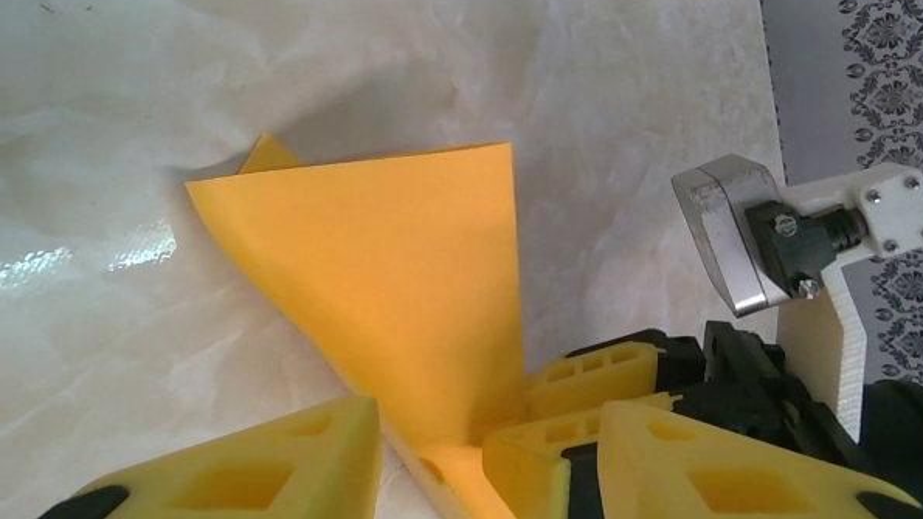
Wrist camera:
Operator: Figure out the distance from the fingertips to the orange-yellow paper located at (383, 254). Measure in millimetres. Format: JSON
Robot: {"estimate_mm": 82}
